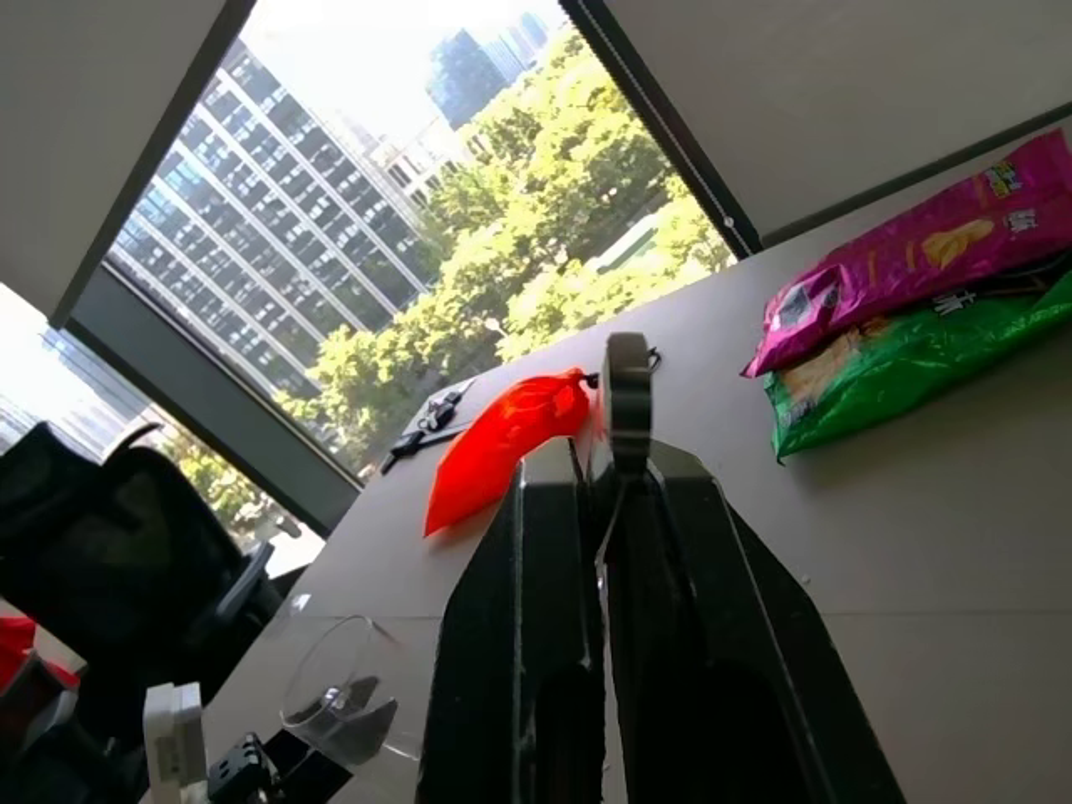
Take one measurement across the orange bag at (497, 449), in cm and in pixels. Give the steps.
Physical size ≈ 20.3 cm
Endpoints: (427, 510), (584, 374)
Size in pixels = √((584 - 427)² + (510 - 374)²) = 208 px
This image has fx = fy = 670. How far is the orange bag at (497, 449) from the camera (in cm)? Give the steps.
Distance = focal length × physical size / size in pixels = 670 × 20.3 / 208 = 65.4 cm
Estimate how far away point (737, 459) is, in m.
0.448
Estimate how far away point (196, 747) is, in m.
0.311
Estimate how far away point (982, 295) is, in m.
0.359
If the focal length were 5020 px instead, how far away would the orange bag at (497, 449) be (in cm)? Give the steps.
Distance = focal length × physical size / size in pixels = 5020 × 20.3 / 208 = 489.9 cm
